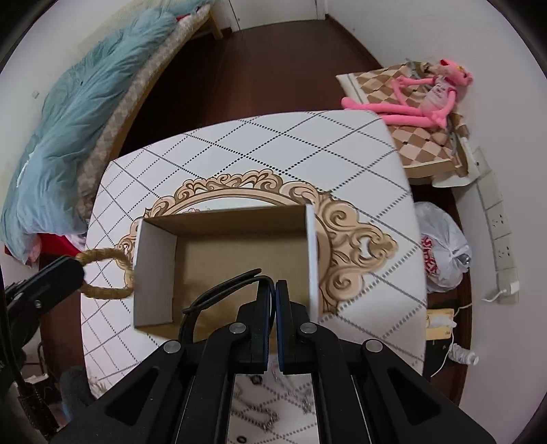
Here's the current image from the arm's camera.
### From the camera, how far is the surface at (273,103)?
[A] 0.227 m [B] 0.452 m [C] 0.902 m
C

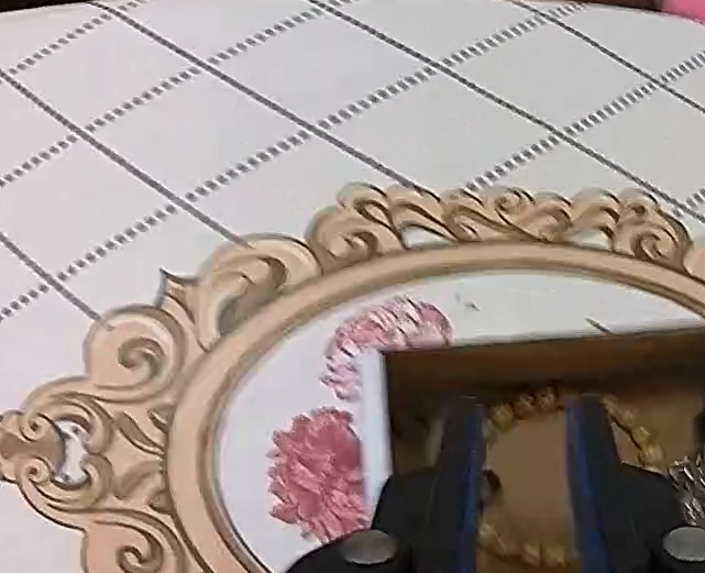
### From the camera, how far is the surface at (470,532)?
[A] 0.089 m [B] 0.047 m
A

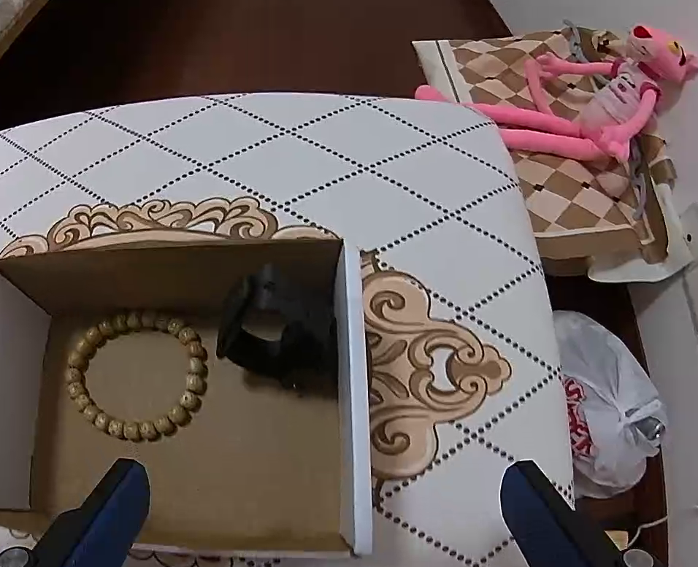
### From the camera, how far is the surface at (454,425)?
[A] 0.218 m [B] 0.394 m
A

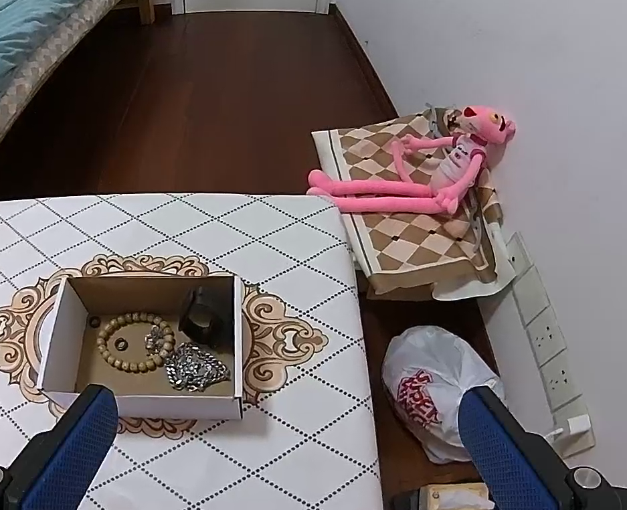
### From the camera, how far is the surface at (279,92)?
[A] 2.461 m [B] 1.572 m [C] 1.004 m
B

